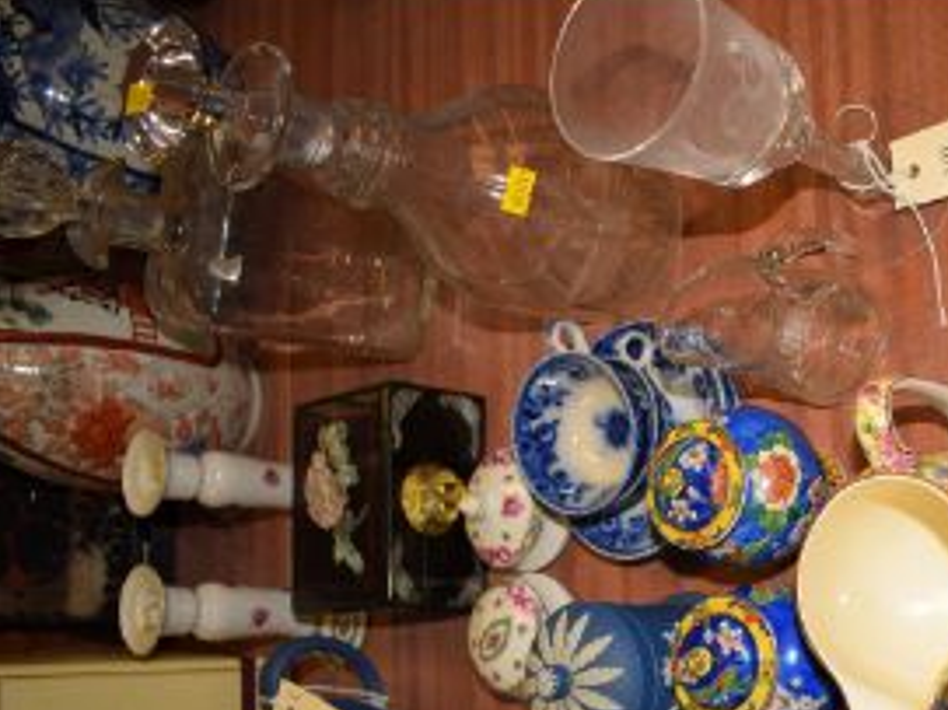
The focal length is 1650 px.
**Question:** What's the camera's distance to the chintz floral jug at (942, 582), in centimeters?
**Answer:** 69.7 centimeters

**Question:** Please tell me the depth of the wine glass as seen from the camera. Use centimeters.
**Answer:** 66.7 centimeters

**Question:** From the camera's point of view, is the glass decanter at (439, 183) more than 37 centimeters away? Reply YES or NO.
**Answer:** YES

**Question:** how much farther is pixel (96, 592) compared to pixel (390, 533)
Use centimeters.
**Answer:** 16.7 centimeters

